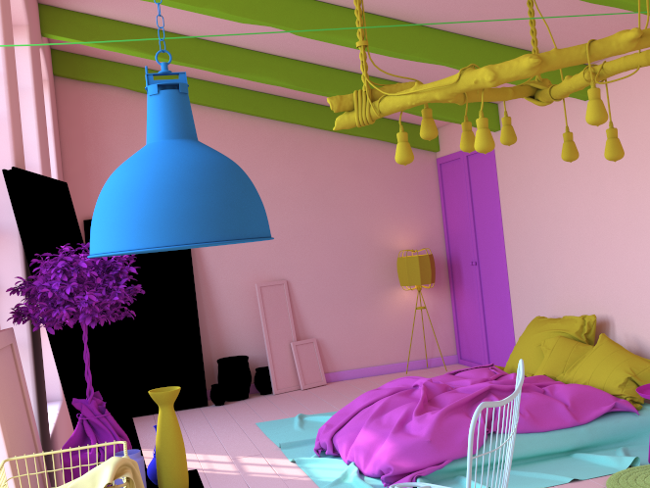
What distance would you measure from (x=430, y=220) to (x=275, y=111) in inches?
93.0

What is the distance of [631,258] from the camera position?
6.99m

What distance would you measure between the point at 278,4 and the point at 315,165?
156 inches

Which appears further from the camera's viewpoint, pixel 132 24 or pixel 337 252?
pixel 337 252

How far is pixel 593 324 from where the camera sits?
24.2 feet

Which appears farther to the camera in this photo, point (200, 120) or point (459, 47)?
point (200, 120)

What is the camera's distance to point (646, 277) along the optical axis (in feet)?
22.4

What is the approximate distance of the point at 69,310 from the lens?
305 cm

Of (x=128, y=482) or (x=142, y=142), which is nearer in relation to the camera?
(x=128, y=482)

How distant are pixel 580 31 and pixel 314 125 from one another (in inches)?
172

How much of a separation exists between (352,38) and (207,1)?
1162mm

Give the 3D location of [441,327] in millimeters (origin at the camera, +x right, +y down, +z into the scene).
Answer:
(1445, 1039, 10816)

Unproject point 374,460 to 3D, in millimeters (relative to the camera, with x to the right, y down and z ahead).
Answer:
(344, 1493, 6059)

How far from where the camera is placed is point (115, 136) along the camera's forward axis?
32.6 feet

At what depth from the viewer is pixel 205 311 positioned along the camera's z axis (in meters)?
10.1

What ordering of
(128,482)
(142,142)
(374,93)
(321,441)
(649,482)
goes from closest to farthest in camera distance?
(128,482) < (374,93) < (649,482) < (321,441) < (142,142)

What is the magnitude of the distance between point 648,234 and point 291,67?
3760 millimetres

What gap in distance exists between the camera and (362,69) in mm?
4651

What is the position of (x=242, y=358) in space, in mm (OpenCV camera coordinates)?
(-929, 1281, 9835)

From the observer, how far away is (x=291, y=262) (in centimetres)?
1038

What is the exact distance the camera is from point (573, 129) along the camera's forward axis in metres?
7.65

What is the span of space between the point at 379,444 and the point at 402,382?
3.75 ft

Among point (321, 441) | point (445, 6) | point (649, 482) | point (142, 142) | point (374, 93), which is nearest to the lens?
point (374, 93)
